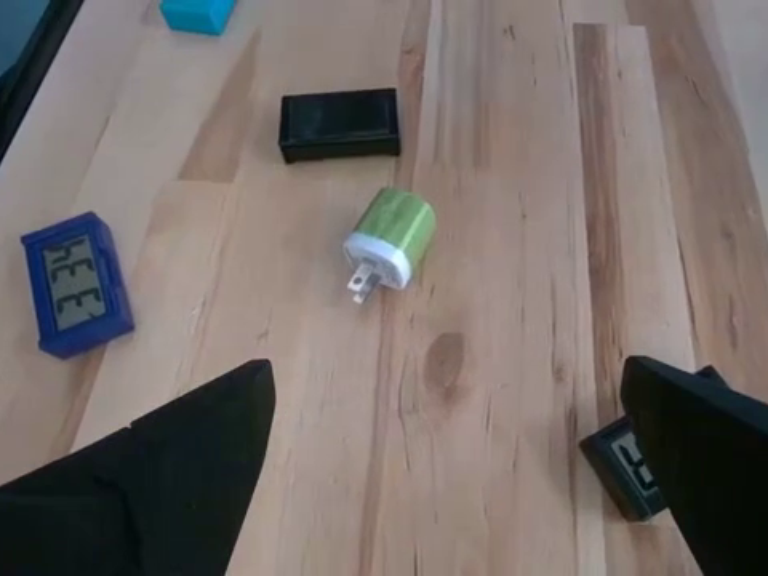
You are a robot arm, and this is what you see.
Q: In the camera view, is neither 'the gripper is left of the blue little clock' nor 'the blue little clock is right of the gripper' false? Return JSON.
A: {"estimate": "no"}
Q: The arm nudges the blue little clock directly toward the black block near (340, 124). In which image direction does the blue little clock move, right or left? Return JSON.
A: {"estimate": "right"}
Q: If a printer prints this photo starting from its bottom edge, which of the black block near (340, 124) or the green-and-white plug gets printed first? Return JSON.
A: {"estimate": "the green-and-white plug"}
